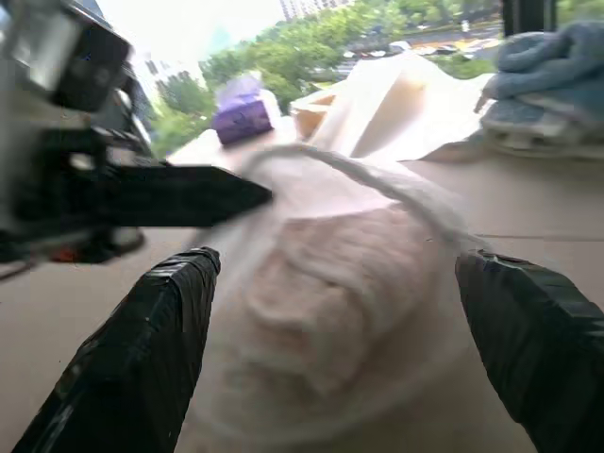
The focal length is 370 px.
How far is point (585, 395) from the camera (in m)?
0.057
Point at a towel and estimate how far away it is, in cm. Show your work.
Pixel: (545, 113)
Edges: (541, 33), (541, 157)
Size in the image = 157 - 33 = 124 px
True size ~ 10.3 cm
Depth = focal length * true size / size in the image = 370 * 10.3 / 124 = 30.7 cm
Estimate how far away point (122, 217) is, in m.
0.162
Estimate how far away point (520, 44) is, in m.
0.318
